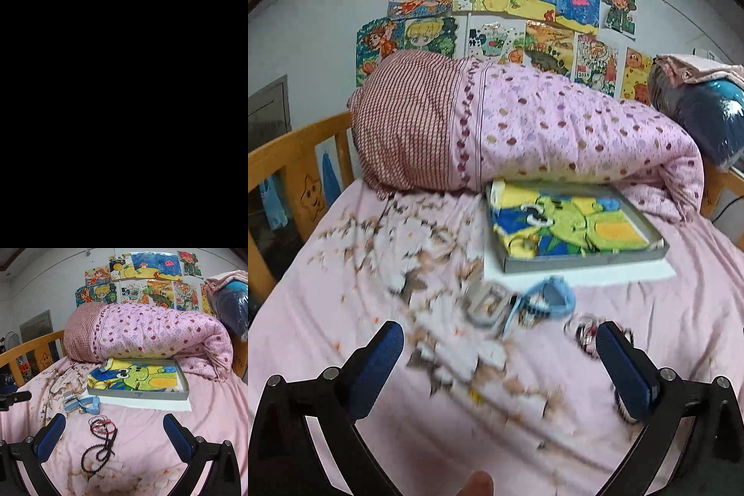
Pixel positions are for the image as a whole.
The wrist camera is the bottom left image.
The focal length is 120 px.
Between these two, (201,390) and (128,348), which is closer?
(201,390)

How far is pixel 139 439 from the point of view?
0.23m

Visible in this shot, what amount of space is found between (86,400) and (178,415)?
275 millimetres

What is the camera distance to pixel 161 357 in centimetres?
50.6

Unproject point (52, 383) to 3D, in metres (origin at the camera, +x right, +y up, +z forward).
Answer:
(-0.316, -0.047, 0.447)

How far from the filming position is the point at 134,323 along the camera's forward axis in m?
0.51

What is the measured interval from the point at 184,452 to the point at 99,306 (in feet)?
2.61

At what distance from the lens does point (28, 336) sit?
4.750ft

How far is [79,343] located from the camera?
1.923 ft

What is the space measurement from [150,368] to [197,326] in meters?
0.28

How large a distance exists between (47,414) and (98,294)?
124.5cm

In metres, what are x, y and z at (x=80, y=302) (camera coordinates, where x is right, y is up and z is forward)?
(-0.473, 0.817, 1.120)

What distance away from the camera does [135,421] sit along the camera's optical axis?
0.28m

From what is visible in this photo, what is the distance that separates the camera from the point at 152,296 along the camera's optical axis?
3.208 ft

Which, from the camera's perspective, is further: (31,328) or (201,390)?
(31,328)

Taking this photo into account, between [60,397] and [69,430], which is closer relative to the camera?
[69,430]

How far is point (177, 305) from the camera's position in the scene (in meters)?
0.96

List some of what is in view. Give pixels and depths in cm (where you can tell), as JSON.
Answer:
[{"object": "blue watch", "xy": [90, 404]}, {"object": "tray", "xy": [137, 395], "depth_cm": 35.9}, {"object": "dark bead necklace", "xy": [100, 450]}]
